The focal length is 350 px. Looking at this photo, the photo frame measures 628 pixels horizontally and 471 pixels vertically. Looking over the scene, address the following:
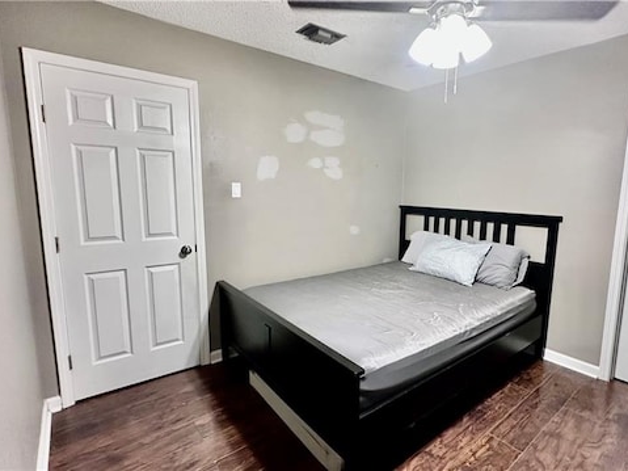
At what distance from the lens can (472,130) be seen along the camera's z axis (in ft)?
10.1

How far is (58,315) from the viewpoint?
229 cm

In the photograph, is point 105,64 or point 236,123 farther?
point 236,123

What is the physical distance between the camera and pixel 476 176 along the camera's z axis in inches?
121

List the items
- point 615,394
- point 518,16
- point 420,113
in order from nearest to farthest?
point 518,16 → point 615,394 → point 420,113

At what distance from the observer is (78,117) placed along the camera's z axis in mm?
2223

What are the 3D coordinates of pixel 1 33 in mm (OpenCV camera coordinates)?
(-1593, -1042, 2010)

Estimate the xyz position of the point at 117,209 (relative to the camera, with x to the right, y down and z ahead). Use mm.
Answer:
(-1227, -166, 2387)

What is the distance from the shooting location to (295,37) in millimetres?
2489

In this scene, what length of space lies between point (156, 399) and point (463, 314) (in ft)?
6.67

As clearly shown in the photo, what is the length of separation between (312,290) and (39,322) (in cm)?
165

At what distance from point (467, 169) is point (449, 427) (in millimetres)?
2167

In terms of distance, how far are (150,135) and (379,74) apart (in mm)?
1978

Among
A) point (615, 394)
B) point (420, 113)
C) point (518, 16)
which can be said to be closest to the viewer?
point (518, 16)

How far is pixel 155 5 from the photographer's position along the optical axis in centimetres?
220

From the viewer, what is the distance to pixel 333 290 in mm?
2701

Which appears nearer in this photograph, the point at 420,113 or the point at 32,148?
the point at 32,148

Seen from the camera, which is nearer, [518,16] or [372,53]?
[518,16]

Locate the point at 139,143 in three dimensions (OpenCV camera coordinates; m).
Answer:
(-1.10, -0.59, 2.40)

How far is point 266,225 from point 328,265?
75 centimetres

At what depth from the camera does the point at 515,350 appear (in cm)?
241

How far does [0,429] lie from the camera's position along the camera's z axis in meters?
1.23

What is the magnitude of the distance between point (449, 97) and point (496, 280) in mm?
1761
